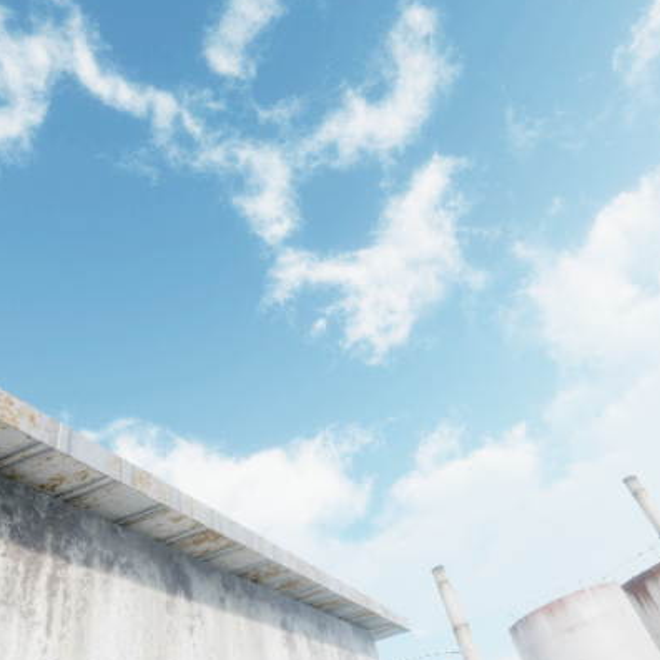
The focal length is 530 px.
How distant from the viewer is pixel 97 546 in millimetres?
3523

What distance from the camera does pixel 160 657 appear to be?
3.55 meters

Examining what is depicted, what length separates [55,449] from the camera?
9.89ft

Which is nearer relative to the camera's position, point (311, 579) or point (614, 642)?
point (311, 579)

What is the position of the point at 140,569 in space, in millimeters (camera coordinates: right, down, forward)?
(-1299, 1678, 3783)

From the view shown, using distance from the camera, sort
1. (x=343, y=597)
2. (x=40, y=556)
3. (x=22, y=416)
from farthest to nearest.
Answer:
(x=343, y=597) → (x=40, y=556) → (x=22, y=416)

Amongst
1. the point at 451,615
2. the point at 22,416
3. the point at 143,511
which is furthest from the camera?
the point at 451,615

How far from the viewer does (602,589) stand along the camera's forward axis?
52.3m

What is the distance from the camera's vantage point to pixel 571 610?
2010 inches

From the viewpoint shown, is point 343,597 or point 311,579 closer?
point 311,579

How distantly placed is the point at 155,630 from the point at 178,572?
55cm

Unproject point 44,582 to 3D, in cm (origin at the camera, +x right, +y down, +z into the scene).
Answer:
(-156, 140, 303)

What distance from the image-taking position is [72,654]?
2.97m

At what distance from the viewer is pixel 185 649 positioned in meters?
3.80

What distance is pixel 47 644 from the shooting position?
9.39 ft

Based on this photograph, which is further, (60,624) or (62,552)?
(62,552)

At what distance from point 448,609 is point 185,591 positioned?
62.5m

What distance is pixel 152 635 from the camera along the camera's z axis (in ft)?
11.7

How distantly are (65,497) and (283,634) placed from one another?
9.42 ft

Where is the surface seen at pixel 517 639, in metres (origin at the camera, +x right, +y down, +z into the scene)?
(20.13, 32.89, 54.53)

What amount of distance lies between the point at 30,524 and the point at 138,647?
41.8 inches

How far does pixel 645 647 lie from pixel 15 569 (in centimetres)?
6351

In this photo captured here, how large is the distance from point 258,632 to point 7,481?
2.75 m
